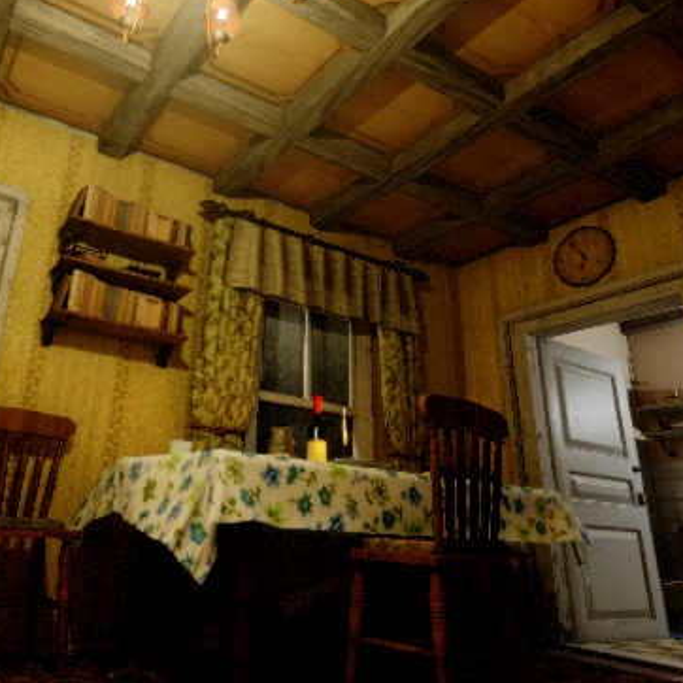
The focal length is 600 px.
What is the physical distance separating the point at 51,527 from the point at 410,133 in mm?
2925

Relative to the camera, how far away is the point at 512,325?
5038 millimetres

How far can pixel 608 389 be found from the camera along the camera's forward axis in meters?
5.43

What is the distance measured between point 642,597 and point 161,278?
4.18 m

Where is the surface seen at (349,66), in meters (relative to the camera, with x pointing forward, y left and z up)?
(2.99, -0.03, 1.40)

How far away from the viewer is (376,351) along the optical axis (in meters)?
4.73

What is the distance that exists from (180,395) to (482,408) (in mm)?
1869

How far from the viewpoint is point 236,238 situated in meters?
3.86

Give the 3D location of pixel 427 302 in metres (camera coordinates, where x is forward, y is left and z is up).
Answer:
(5.24, -0.68, 0.35)

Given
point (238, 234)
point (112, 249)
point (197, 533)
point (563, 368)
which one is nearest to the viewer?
point (197, 533)

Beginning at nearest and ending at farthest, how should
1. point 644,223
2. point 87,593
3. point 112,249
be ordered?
point 87,593 < point 112,249 < point 644,223

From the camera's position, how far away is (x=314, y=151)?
12.1ft

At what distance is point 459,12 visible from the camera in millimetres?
2837

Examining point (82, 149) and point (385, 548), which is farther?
point (82, 149)

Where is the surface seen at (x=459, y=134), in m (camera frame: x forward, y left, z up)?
(3.56, -0.66, 1.21)

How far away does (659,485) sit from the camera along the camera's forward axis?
22.0ft

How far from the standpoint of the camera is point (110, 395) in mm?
3316

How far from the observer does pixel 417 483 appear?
2.70 metres

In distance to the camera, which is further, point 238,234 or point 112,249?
point 238,234

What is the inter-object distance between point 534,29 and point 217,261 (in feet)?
7.06

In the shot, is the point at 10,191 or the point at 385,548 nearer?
the point at 385,548

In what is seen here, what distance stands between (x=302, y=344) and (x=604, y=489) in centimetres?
256

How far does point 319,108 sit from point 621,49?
1.46 metres
